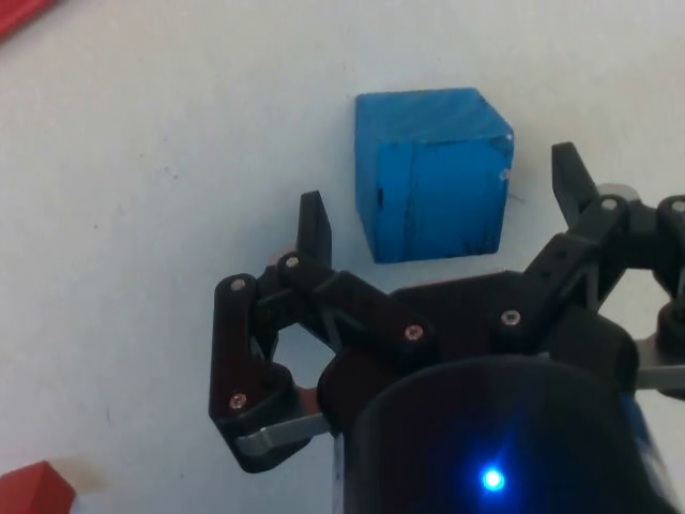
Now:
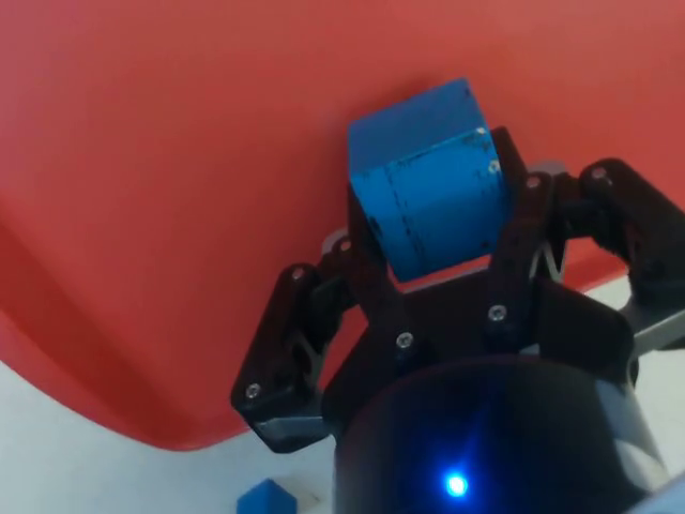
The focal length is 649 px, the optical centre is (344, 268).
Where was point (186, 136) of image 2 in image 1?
out of view
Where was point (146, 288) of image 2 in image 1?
out of view
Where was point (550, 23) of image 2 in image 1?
out of view
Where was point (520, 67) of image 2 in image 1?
out of view
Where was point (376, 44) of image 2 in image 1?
out of view
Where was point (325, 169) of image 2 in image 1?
out of view
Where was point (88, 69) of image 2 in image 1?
out of view
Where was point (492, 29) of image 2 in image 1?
out of view
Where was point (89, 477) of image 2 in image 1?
out of view
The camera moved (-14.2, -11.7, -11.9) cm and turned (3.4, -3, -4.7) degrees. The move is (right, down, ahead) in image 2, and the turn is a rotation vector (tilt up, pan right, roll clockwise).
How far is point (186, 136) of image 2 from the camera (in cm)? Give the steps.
Match in image 1: out of view, so can't triangulate
Depth ~ 29.1 cm
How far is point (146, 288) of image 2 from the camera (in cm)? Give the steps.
Match in image 1: out of view, so can't triangulate
Depth ~ 33.2 cm
